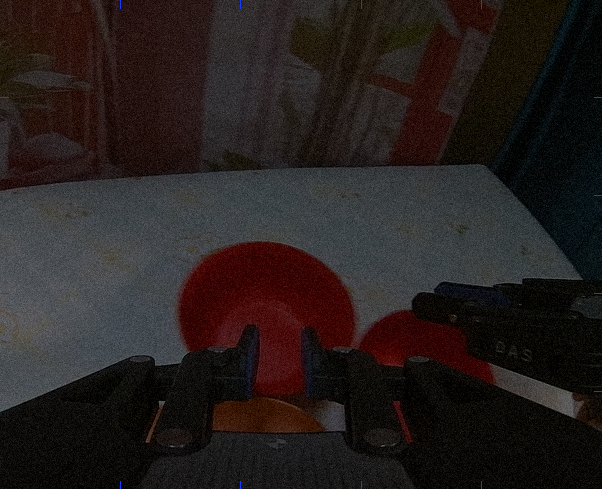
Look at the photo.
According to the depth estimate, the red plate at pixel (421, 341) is 26 cm from the camera.
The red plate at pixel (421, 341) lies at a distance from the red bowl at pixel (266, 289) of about 13 cm.
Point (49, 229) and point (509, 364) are 39 cm apart.
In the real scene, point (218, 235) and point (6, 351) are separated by 22 cm, point to point.
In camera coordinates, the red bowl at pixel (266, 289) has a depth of 27 cm.
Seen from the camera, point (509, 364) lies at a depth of 14 cm.
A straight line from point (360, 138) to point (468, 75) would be 21 cm long.
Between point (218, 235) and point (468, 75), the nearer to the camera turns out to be point (218, 235).
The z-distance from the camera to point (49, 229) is 29 cm.
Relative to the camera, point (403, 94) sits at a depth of 46 cm.
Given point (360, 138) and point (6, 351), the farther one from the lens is point (360, 138).
